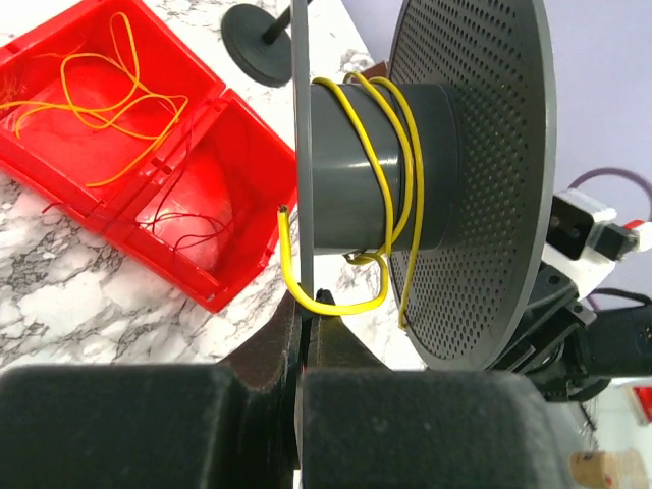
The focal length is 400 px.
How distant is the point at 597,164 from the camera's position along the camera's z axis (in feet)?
2.200

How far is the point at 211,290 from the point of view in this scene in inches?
14.20

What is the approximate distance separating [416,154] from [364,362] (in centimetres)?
10.7

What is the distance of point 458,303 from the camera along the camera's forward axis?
166 millimetres

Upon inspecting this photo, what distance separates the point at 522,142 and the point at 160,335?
33.6 centimetres

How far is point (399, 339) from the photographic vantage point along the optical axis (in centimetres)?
59.0

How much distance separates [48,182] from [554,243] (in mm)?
390

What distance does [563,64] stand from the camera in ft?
2.068

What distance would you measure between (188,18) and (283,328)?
50.2 cm

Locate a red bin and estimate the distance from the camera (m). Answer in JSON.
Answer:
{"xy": [245, 132], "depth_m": 0.411}

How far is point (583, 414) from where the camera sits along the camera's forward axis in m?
1.006

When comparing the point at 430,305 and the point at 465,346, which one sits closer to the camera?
the point at 465,346

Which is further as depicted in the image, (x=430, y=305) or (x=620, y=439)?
(x=620, y=439)

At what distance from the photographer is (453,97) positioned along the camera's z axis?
0.544 feet

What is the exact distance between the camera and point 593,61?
1.996ft

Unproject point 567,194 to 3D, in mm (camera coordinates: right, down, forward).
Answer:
(185, -43, 305)

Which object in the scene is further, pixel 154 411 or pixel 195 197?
pixel 195 197

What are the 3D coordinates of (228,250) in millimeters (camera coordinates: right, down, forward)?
(-107, 1, 427)
